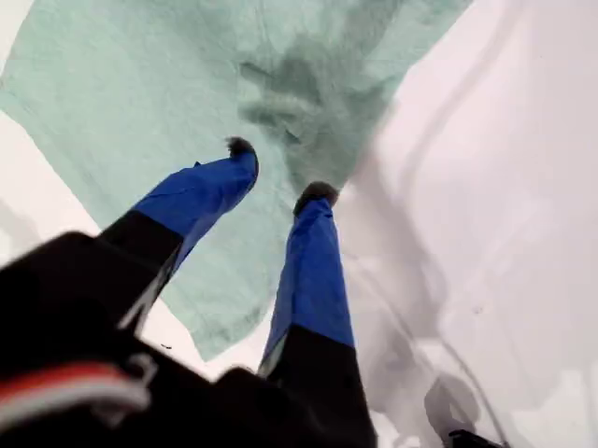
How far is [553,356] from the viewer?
0.804ft

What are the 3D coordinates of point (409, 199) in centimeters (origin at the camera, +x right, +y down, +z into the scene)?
(6.3, -1.4, 25.2)

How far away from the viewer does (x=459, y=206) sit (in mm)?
242

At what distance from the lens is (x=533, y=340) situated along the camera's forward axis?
0.810 feet

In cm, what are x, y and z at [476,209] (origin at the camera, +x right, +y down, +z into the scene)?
(9.4, -0.8, 23.9)

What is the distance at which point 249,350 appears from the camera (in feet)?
1.189

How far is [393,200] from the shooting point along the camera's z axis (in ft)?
0.840

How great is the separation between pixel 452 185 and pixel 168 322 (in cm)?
26.3

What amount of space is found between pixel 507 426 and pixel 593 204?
141mm

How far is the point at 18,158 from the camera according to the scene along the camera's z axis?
386mm

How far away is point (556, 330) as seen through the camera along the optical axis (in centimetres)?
23.9

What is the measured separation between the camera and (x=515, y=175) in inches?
8.81

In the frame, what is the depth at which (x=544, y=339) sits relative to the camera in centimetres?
24.4

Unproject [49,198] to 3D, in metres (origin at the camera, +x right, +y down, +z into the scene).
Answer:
(-0.209, -0.022, 0.390)
